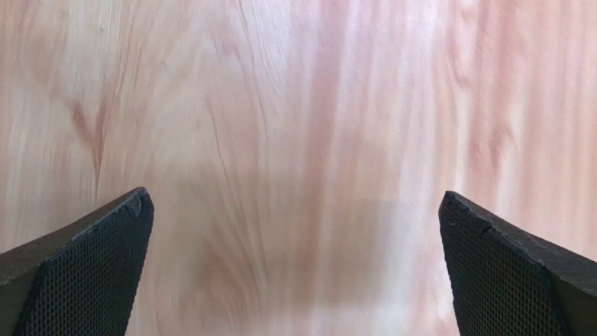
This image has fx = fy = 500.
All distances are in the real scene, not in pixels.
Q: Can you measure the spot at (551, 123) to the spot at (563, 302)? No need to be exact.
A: It's about 127 millimeters.
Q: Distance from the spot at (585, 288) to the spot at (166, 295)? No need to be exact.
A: It's about 131 millimeters.
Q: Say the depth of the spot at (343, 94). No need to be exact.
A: Around 175 millimeters.
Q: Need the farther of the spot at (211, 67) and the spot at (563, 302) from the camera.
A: Farther: the spot at (211, 67)
